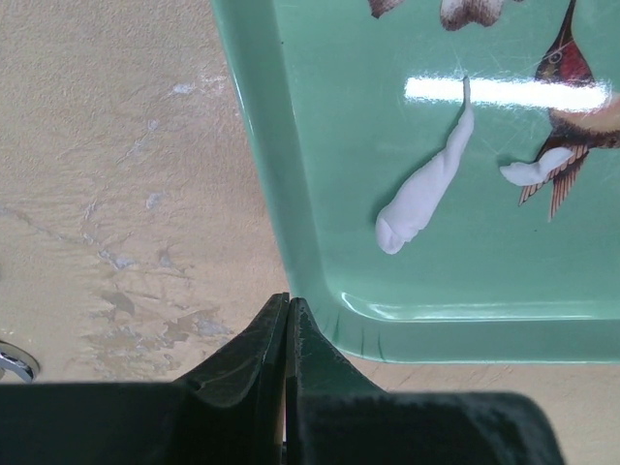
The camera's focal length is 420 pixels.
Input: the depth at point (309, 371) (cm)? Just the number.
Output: 8.0
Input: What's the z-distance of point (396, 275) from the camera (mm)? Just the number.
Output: 180
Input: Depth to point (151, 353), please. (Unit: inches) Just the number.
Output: 9.9
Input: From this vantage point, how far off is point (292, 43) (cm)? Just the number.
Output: 12.1
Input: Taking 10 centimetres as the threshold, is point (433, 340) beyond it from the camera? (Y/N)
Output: Y.
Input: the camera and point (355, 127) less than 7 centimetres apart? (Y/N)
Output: N.
